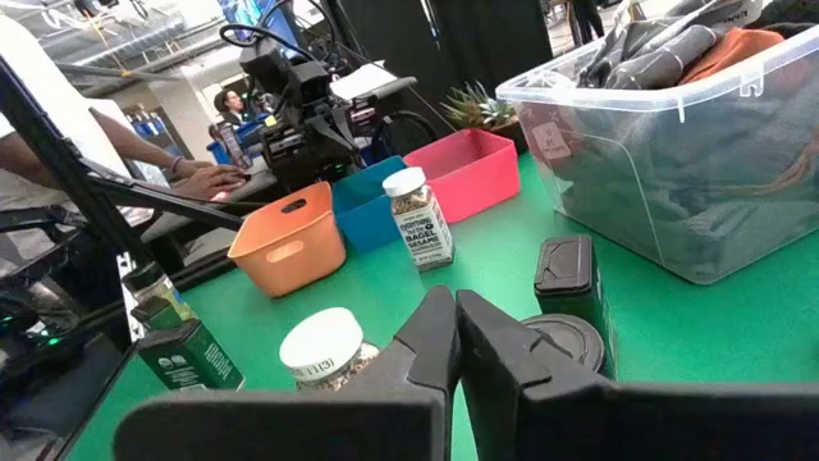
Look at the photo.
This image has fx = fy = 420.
How far ahead of your fingertips is the jar seen at 325,351, counting only the way the gripper faces, in cm? No need to be exact.
around 8 centimeters
Please state the horizontal and vertical adjustment that aligns the gripper's axis with the jar seen at 325,351. (in cm) No need to be exact.
left 6 centimeters, down 8 centimeters
